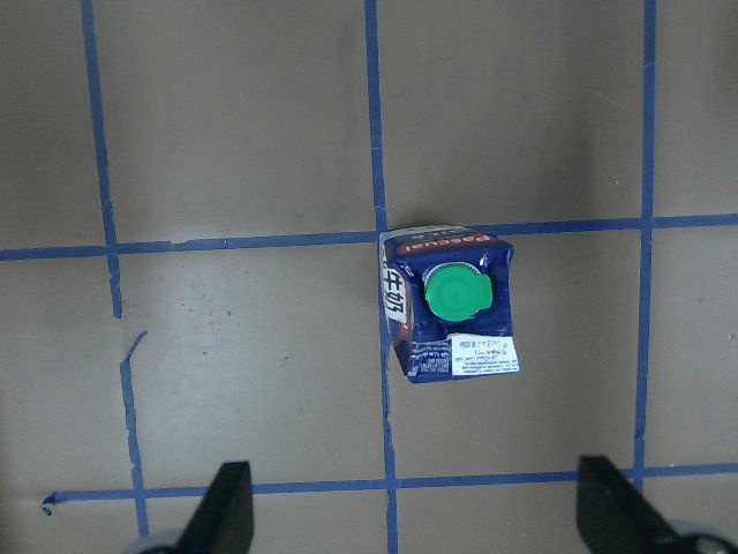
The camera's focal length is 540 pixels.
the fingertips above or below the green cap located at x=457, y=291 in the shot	below
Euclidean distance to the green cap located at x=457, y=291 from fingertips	15 cm
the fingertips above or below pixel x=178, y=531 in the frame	above
